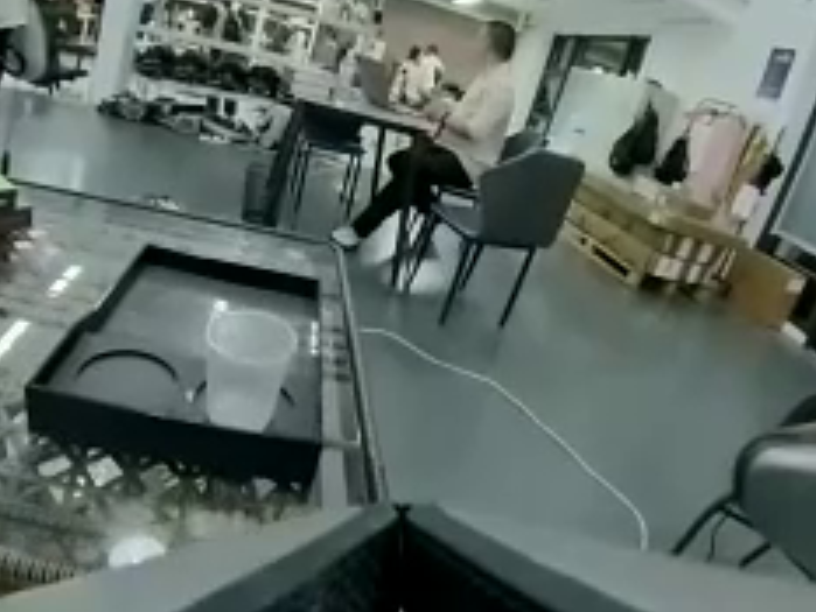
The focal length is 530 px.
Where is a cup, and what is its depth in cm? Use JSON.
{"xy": [239, 340], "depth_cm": 39.0}
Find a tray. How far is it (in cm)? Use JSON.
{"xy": [120, 382], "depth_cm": 39.0}
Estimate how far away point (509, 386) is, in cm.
189.4
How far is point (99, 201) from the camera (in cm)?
75.0
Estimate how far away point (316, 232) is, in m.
2.71
